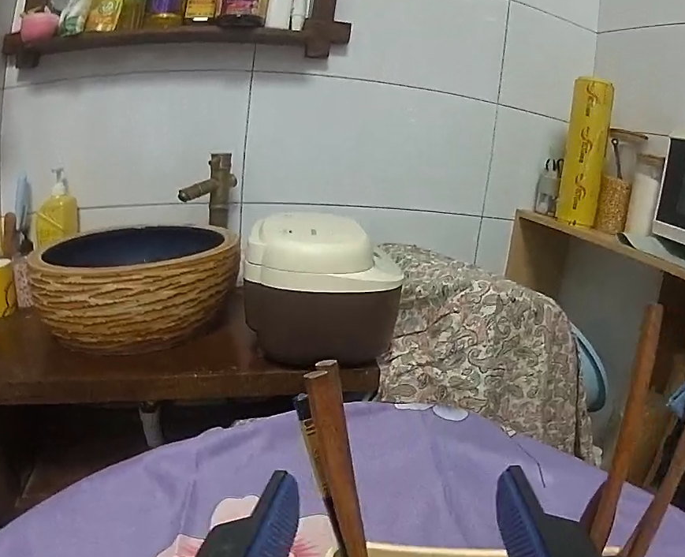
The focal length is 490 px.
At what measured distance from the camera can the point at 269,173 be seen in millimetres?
1062

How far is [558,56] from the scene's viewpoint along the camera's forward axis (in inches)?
43.87

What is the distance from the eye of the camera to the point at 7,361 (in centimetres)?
63.8

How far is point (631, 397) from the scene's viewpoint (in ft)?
0.505

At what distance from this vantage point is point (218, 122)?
1.003 m

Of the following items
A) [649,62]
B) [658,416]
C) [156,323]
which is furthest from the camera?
[649,62]

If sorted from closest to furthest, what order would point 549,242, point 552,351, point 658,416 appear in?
point 552,351
point 658,416
point 549,242

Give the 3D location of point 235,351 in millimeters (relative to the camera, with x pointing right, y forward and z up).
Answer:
(-165, 721, -107)

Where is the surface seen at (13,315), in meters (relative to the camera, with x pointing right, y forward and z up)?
(-0.677, 0.822, -0.044)

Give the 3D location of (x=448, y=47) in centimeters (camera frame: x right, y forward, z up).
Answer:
(23.8, 105.9, 56.7)

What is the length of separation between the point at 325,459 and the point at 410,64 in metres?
1.069

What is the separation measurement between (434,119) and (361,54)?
23.4cm

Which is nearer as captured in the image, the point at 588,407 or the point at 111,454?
the point at 111,454

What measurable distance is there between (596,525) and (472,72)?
113.4cm

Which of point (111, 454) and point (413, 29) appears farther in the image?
point (413, 29)

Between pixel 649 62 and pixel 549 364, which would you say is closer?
pixel 549 364

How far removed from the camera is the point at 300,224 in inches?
29.41

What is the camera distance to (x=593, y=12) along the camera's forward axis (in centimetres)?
109.3

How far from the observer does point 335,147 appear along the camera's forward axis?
107.7 cm

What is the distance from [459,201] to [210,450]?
924 millimetres

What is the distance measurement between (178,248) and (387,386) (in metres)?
0.494

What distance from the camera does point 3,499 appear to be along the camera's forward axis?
2.080ft

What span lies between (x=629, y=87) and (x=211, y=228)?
105.1 centimetres
